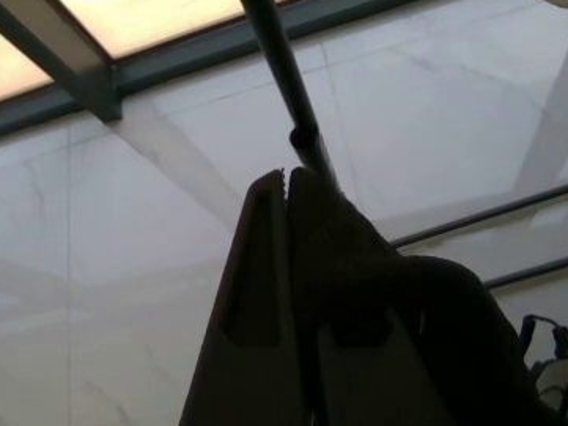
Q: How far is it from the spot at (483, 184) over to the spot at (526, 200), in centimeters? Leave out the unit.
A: 8.4
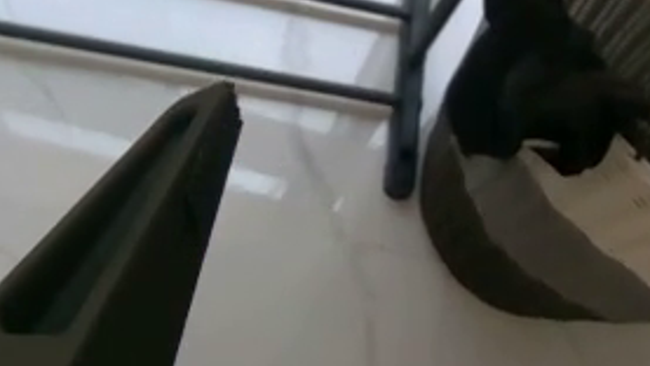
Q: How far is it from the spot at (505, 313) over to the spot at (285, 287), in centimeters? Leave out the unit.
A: 28.4
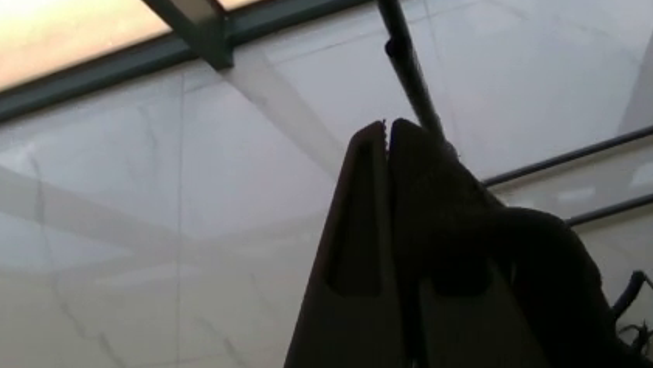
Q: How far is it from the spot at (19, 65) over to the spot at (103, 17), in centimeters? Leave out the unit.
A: 27.6
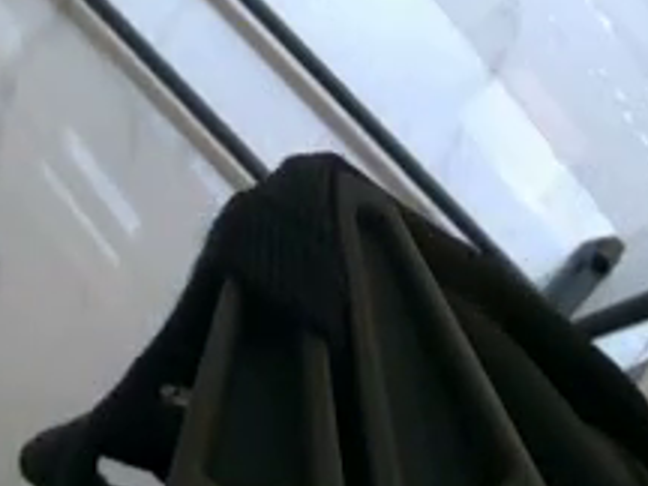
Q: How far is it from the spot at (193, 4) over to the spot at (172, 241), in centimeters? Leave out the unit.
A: 25.9
